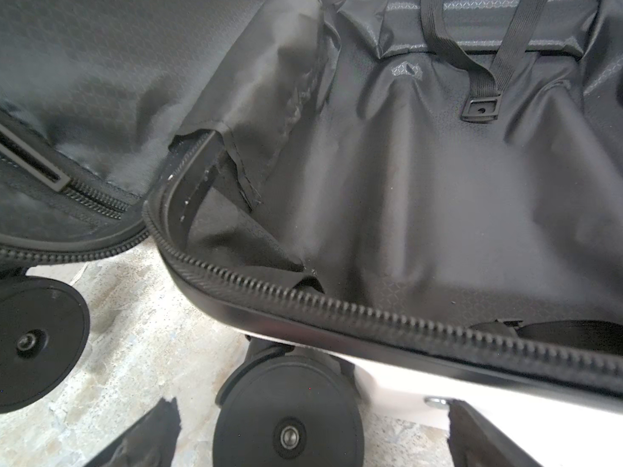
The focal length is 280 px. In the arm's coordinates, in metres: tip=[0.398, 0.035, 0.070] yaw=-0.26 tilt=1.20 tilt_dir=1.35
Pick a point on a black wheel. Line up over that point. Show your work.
Black wheel: at (8, 339)
Spot straight below the gripper: (314, 427)
Error right in the image ~ -0.131 m
Error up in the image ~ 0.033 m
Image right, in the arm's axes = (cos(yaw), sin(yaw)) = (cos(-0.26), sin(-0.26)) = (0.966, -0.257)
Image up, in the arm's axes = (-sin(yaw), cos(yaw)) = (0.257, 0.966)
Move = error right * image right + error up * image up = -0.131 * (0.966, -0.257) + 0.033 * (0.257, 0.966) = (-0.118, 0.066) m
Goal = tip + move = (0.398, 0.035) + (-0.118, 0.066) = (0.280, 0.101) m
Distance to move = sqrt((-0.118)**2 + 0.066**2) = 0.135 m
Lined up to begin with (within 0.02 m)? 0.135 >= 0.02, so no
